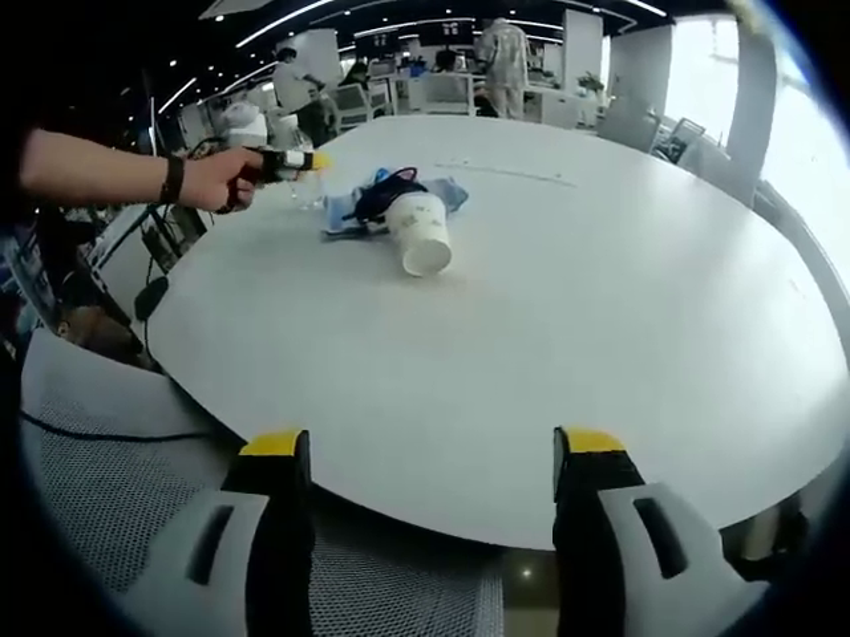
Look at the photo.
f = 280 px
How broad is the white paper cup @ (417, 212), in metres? The white paper cup @ (417, 212): about 0.057 metres.
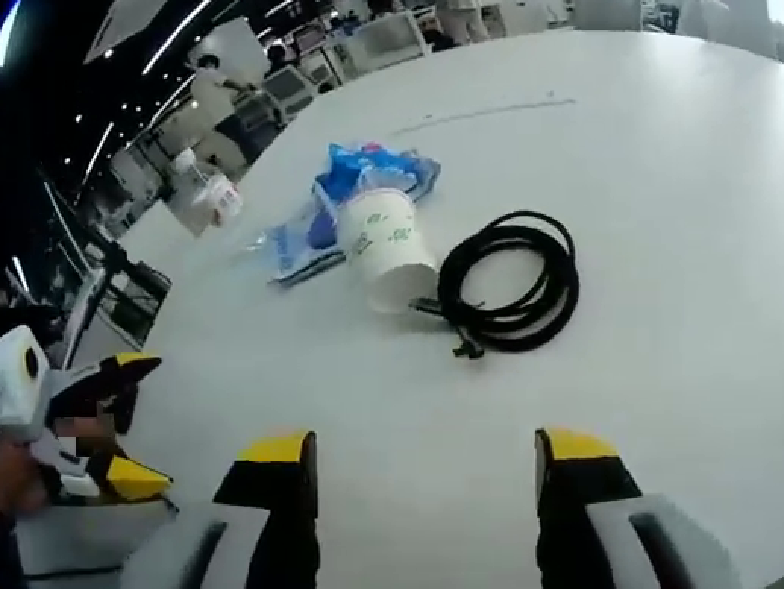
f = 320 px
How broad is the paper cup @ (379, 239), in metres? The paper cup @ (379, 239): about 0.054 metres.
